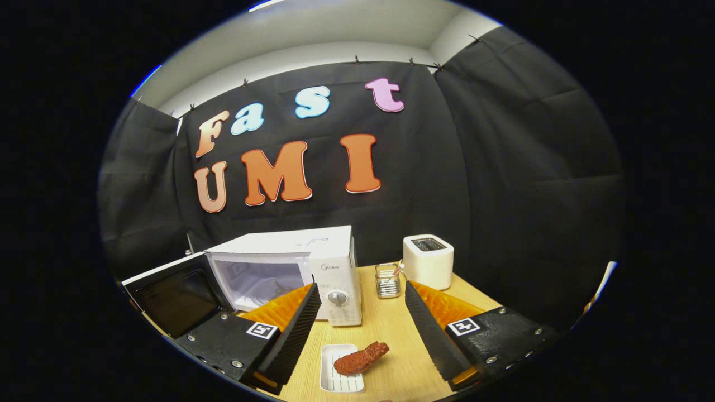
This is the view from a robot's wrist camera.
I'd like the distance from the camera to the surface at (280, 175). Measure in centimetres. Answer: 72.2 cm from the camera.
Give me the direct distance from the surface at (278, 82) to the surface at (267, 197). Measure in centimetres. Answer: My estimate is 73.1 cm.
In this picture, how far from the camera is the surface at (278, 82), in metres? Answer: It's about 0.683 m away.
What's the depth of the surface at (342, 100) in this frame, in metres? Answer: It's about 0.727 m away.
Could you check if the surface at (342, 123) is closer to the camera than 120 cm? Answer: yes
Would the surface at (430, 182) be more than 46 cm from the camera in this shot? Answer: yes
